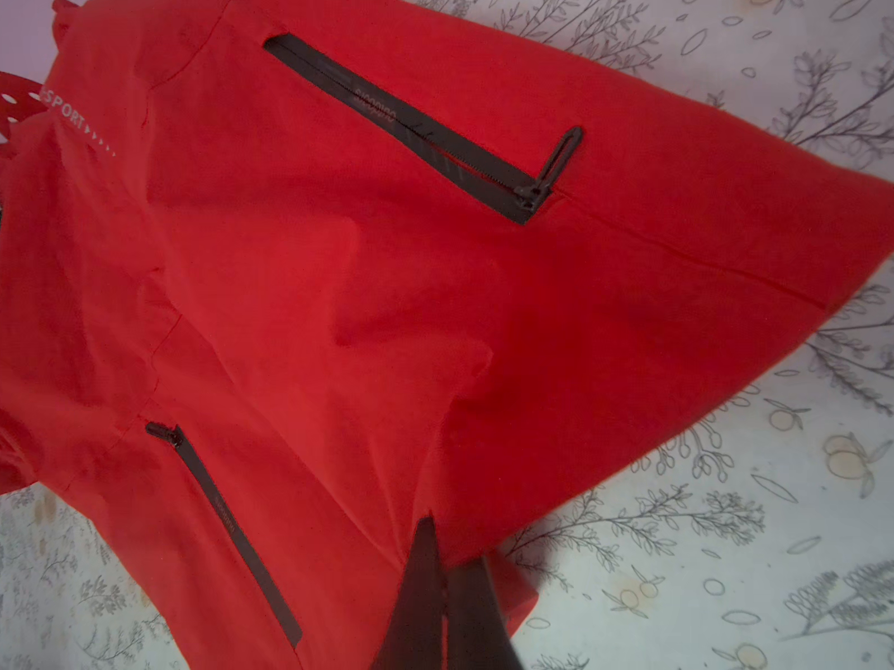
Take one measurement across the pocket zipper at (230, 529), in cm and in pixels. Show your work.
Physical size: about 16.9 cm
Opposite edges: (159, 423), (302, 634)
Apparent size = sqrt((302 - 159)^2 + (634 - 423)^2) = 255 px
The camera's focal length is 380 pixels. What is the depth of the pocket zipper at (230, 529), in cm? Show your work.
Distance from the camera = focal length * physical size / apparent size = 380 * 16.9 / 255 = 25.2 cm
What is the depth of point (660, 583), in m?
0.151
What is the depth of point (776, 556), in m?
0.135
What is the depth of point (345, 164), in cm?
17.4
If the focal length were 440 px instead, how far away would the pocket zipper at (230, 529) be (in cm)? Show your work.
Distance from the camera = focal length * physical size / apparent size = 440 * 16.9 / 255 = 29.2 cm
